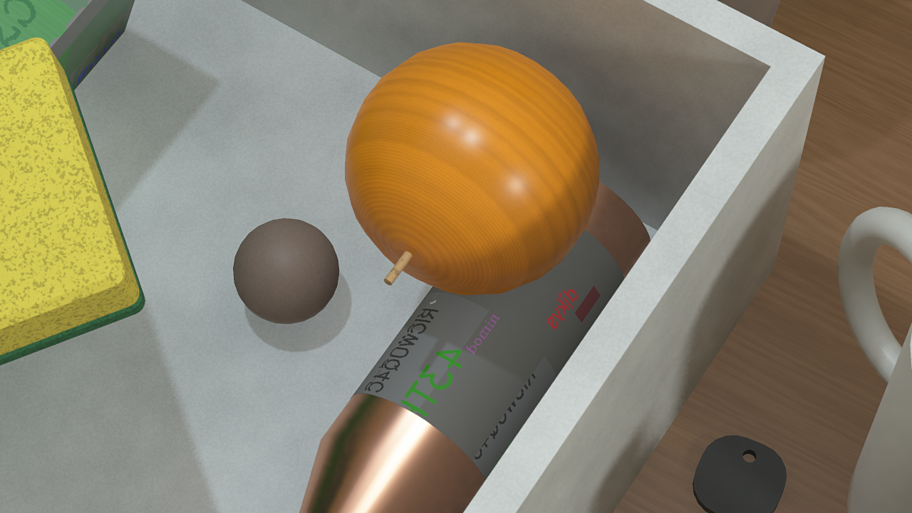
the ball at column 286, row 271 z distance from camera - 610 mm
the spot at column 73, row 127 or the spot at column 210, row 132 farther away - the spot at column 210, row 132
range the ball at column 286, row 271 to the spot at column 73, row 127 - 101 mm
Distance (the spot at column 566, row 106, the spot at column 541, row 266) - 43 mm
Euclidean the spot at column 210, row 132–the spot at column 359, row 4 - 66 mm
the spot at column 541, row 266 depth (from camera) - 555 mm
